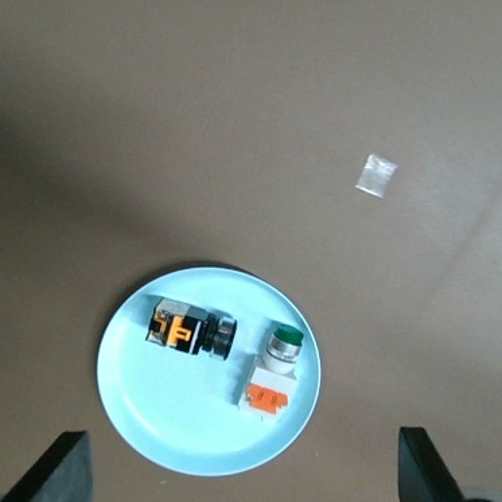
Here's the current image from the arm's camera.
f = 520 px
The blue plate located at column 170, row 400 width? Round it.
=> 18 cm.
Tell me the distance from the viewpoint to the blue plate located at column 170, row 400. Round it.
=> 45 cm.
